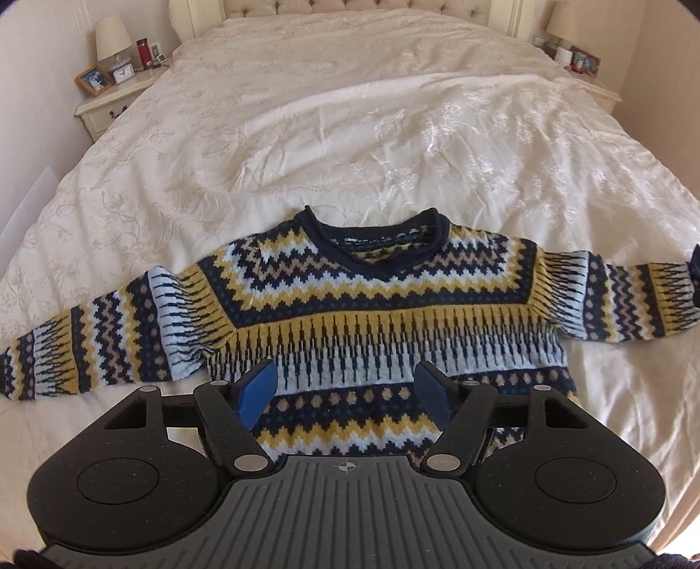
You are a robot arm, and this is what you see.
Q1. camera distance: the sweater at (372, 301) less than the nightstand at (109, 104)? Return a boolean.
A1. True

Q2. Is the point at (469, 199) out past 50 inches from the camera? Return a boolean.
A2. False

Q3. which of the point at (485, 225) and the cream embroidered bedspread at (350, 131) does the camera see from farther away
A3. The cream embroidered bedspread at (350, 131)

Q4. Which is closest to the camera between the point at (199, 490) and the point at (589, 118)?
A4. The point at (199, 490)

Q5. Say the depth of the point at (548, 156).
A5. 22.6 inches

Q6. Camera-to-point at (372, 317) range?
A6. 14.3 inches

